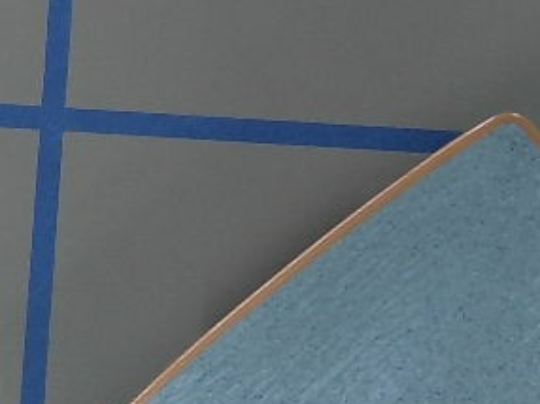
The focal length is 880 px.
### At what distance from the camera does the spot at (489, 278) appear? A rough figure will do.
13 inches

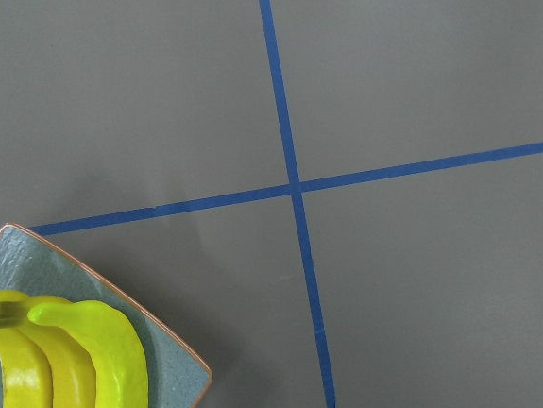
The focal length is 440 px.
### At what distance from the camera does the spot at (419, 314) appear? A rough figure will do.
17 inches

